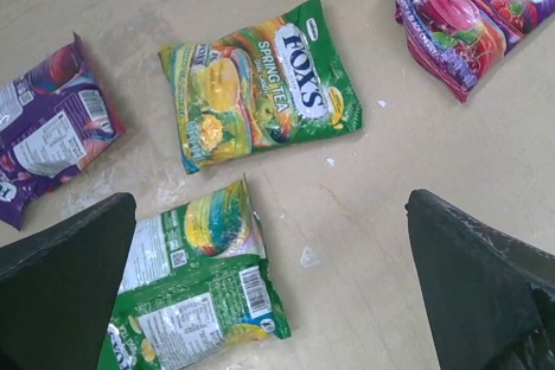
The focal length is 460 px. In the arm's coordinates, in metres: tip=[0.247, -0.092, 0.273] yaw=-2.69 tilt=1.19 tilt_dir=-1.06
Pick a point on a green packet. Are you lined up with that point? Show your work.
Green packet: pixel (198, 294)
Spot straight below the gripper: (322, 259)
Gap right in the image ≈ -0.094 m
Gap up in the image ≈ -0.029 m
Image right, in the arm's axes = (cos(yaw), sin(yaw)) = (cos(-2.69), sin(-2.69)) = (-0.900, -0.436)
Image up, in the arm's axes = (-sin(yaw), cos(yaw)) = (0.436, -0.900)
Move = gap right × image right + gap up × image up = -0.094 × (-0.900, -0.436) + (-0.029) × (0.436, -0.900) = (0.072, 0.067) m
Goal = tip + move = (0.247, -0.092) + (0.072, 0.067) = (0.319, -0.025) m
Length of the move = √(0.072² + 0.067²) = 0.098 m
Lined up (within 0.02 m)? 0.098 ≥ 0.02, so no
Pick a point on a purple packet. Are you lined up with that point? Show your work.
Purple packet: pixel (37, 131)
Spot straight below the gripper: (322, 259)
Gap right in the image ≈ -0.256 m
Gap up in the image ≈ 0.111 m
Image right, in the arm's axes = (cos(yaw), sin(yaw)) = (cos(-2.69), sin(-2.69)) = (-0.900, -0.436)
Image up, in the arm's axes = (-sin(yaw), cos(yaw)) = (0.436, -0.900)
Move = gap right × image right + gap up × image up = -0.256 × (-0.900, -0.436) + 0.111 × (0.436, -0.900) = (0.279, 0.012) m
Goal = tip + move = (0.247, -0.092) + (0.279, 0.012) = (0.526, -0.080) m
Length of the move = √(0.279² + 0.012²) = 0.279 m
Lined up (within 0.02 m)? 0.279 ≥ 0.02, so no
